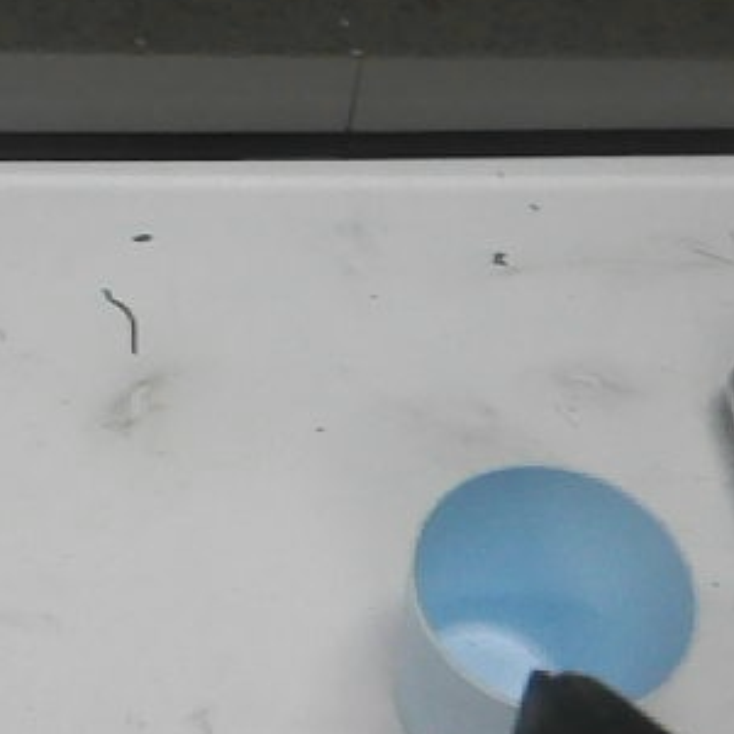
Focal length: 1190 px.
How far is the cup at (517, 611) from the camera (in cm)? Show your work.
True span ~ 9.0 cm
Edge pixels: (395, 690), (658, 522)
Apparent span = sqrt((658 - 395)**2 + (690 - 522)**2) = 312 px
Depth = focal length * true span / apparent span = 1190 * 9.0 / 312 = 34.3 cm
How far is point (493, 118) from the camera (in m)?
0.517
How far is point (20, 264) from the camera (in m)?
0.474
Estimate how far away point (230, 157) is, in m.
0.515
